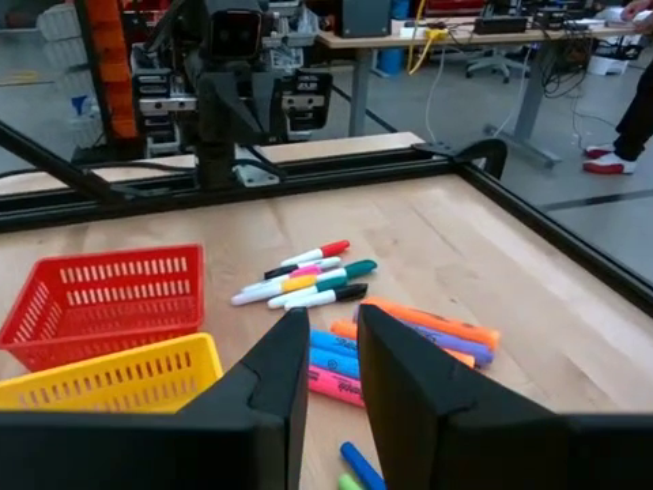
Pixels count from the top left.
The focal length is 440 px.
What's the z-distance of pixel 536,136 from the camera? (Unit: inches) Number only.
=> 128.4
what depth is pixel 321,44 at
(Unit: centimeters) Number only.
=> 215.0
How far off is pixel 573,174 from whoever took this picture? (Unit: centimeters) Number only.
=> 277.7
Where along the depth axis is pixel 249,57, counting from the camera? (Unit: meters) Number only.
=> 0.399
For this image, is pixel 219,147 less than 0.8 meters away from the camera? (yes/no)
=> yes
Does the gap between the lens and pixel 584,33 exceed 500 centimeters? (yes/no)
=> no
